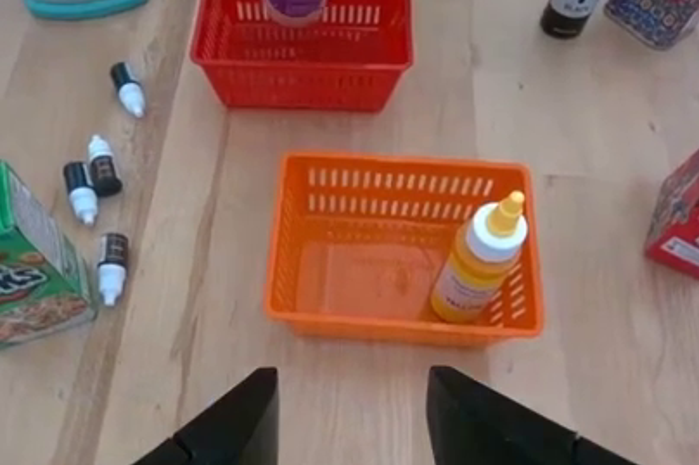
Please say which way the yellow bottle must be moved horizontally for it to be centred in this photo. Left
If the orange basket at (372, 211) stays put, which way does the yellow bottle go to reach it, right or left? Left
